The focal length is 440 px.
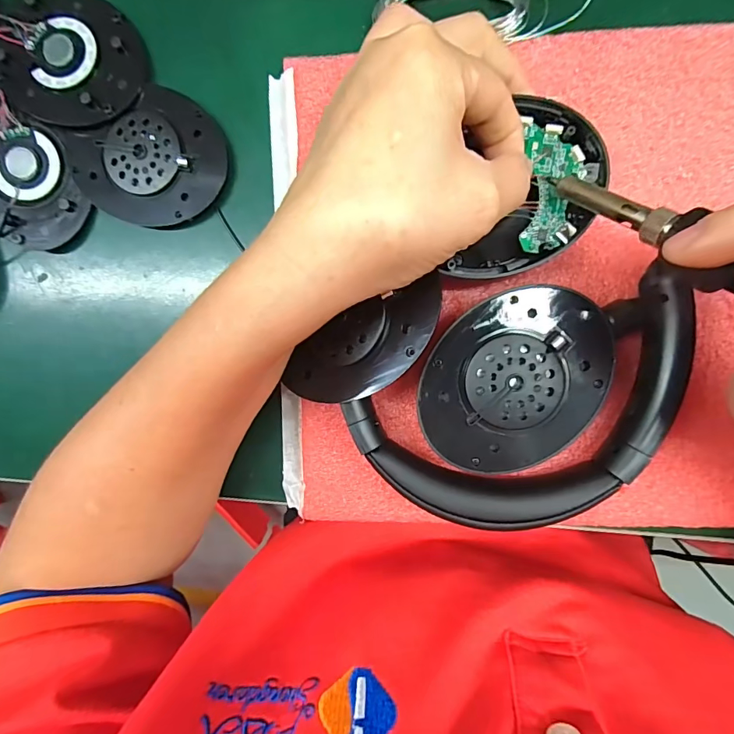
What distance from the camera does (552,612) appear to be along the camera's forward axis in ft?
0.652

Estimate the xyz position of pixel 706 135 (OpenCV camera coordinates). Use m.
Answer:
(0.153, -0.104, 0.205)

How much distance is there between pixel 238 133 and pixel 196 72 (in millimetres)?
37

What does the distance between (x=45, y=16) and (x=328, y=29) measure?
0.482ft

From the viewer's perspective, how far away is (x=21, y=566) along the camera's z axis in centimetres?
18.6

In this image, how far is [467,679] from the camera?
0.168 m

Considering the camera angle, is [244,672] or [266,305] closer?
[266,305]

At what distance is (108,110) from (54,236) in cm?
7.2

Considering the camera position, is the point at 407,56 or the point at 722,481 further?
the point at 722,481

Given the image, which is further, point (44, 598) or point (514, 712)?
point (44, 598)

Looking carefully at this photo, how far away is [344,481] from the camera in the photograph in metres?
0.233

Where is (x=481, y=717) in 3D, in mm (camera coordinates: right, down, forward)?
(42, 127, 155)

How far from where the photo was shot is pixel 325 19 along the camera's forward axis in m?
0.228

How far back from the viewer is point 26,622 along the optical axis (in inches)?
6.75

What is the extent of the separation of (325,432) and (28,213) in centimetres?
19.8

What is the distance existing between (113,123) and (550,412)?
0.847 ft

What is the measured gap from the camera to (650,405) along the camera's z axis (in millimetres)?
195

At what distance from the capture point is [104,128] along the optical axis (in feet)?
0.754

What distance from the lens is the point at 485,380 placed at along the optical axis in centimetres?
19.4

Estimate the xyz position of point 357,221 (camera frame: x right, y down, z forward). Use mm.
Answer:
(-3, -44, 135)

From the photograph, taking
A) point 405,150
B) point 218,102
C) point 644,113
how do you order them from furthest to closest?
1. point 218,102
2. point 644,113
3. point 405,150

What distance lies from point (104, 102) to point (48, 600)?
0.239 metres

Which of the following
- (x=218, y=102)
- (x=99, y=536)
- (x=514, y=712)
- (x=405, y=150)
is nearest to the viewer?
(x=405, y=150)
